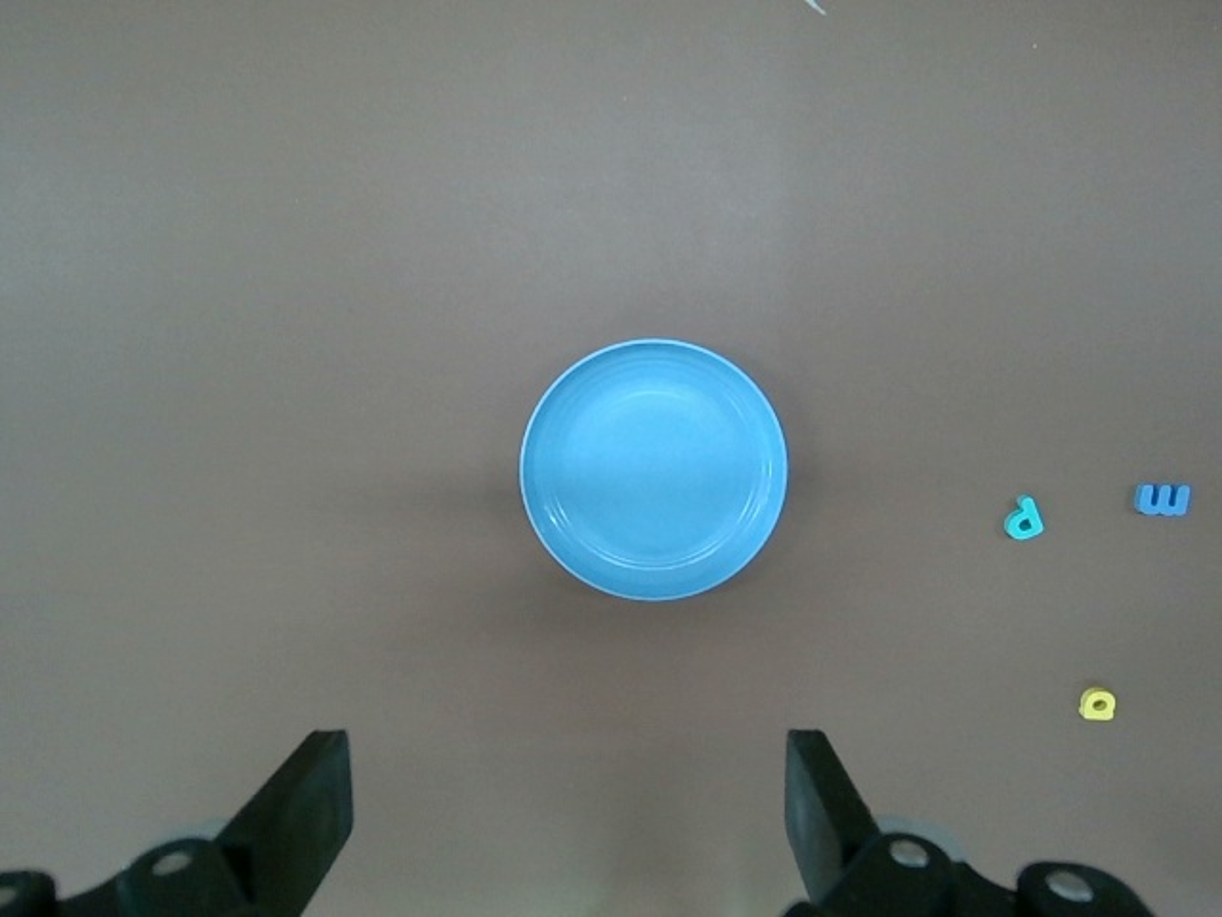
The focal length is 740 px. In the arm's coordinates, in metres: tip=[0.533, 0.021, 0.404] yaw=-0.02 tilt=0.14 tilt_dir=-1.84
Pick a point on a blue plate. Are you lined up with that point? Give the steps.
Blue plate: at (655, 467)
Going straight down, the gripper lands at: (622, 428)
Error right in the image ≈ 0.026 m
Error up in the image ≈ -0.029 m
Image right, in the arm's axes = (cos(yaw), sin(yaw)) = (cos(-0.02), sin(-0.02)) = (1.000, -0.020)
Image up, in the arm's axes = (-sin(yaw), cos(yaw)) = (0.020, 1.000)
Move = error right × image right + error up × image up = 0.026 × (1.000, -0.020) + (-0.029) × (0.020, 1.000) = (0.025, -0.030) m
Target = tip + move = (0.533, 0.021) + (0.025, -0.030) = (0.558, -0.009) m
Length of the move = √(0.025² + (-0.030)²) = 0.039 m
Lined up (within 0.02 m)? 0.039 ≥ 0.02, so no
